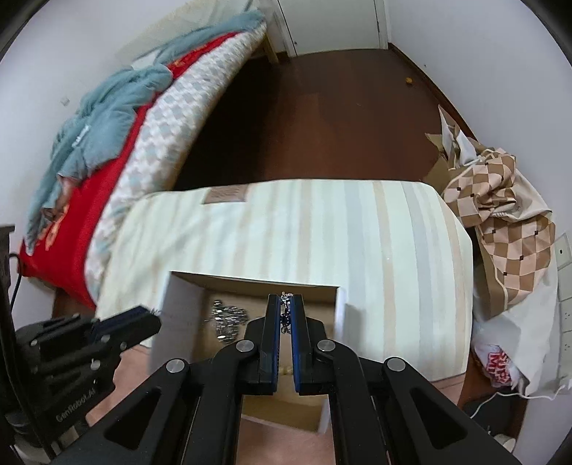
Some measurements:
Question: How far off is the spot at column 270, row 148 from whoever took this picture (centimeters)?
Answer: ~104.2 centimeters

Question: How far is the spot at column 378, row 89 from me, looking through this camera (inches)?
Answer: ~43.5 inches

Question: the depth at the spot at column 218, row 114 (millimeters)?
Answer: ~1353 millimeters

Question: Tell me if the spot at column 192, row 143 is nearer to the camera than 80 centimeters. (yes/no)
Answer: yes

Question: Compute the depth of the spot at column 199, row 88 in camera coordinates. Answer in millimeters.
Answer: ~636 millimeters

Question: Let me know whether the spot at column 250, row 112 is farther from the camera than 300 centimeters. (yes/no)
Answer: no

